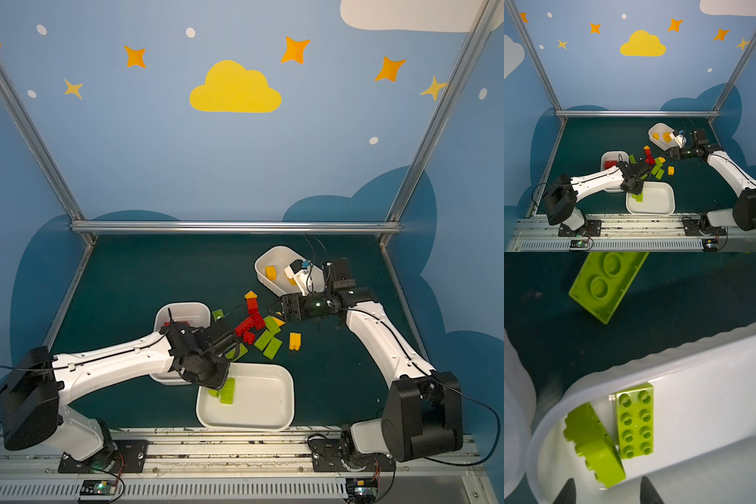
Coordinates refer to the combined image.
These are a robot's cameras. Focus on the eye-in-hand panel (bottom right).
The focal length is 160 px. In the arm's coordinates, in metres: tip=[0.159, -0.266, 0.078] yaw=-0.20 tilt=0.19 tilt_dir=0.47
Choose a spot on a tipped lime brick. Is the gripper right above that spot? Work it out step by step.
Tipped lime brick: at (594, 448)
Going straight down, the gripper lands at: (599, 440)
Offset right in the image ≈ -0.004 m
Offset up in the image ≈ -0.007 m
Image right, in the arm's axes = (cos(yaw), sin(yaw)) = (cos(-0.20), sin(-0.20)) = (0.980, -0.199)
Image up, in the arm's axes = (-sin(yaw), cos(yaw)) = (0.199, 0.980)
Move = offset right × image right + offset up × image up = -0.004 × (0.980, -0.199) + (-0.007) × (0.199, 0.980) = (-0.005, -0.006) m
Target = tip + move = (0.159, -0.266) + (-0.005, -0.006) = (0.154, -0.272) m
Distance to move = √((-0.005)² + (-0.006)²) = 0.008 m
Lined up (within 0.02 m)? 0.008 < 0.02, so yes
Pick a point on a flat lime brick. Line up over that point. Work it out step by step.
Flat lime brick: at (635, 422)
Going straight down, the gripper lands at: (599, 440)
Offset right in the image ≈ 0.033 m
Offset up in the image ≈ 0.006 m
Image right, in the arm's axes = (cos(yaw), sin(yaw)) = (cos(-0.20), sin(-0.20)) = (0.980, -0.199)
Image up, in the arm's axes = (-sin(yaw), cos(yaw)) = (0.199, 0.980)
Move = offset right × image right + offset up × image up = 0.033 × (0.980, -0.199) + 0.006 × (0.199, 0.980) = (0.034, -0.001) m
Target = tip + move = (0.159, -0.266) + (0.034, -0.001) = (0.193, -0.267) m
Distance to move = √(0.034² + (-0.001)²) = 0.034 m
Lined up to begin with (within 0.02 m)? 0.034 ≥ 0.02, so no
